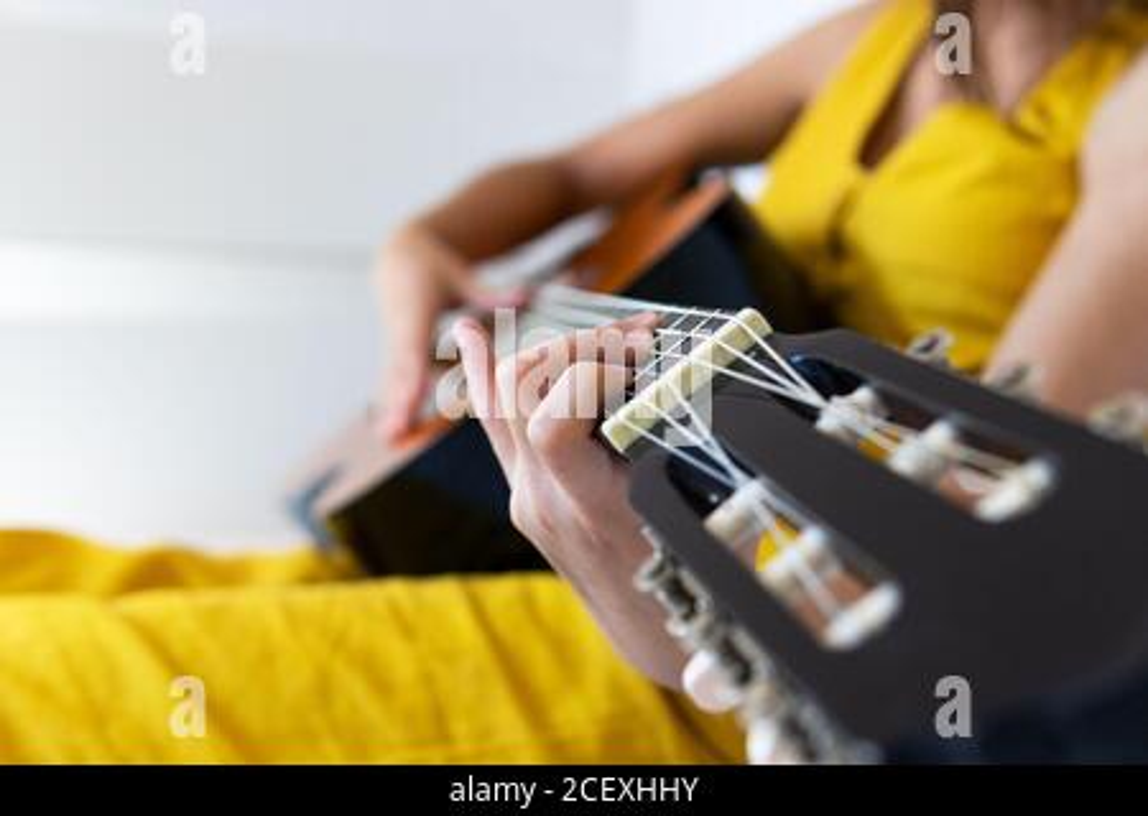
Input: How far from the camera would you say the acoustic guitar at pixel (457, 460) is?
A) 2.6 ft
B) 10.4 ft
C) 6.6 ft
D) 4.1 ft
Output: D
